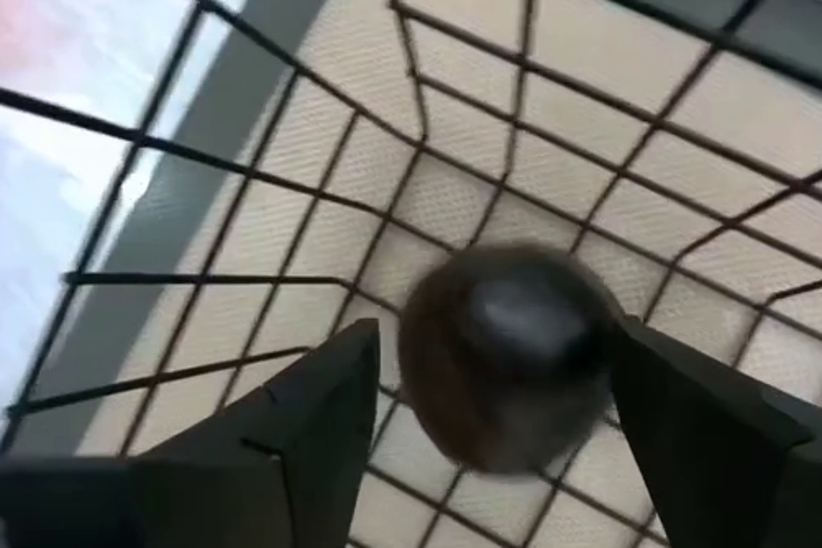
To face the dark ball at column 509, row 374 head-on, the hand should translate 0.001 m right and 0.006 m down.
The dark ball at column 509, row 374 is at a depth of 0.112 m.
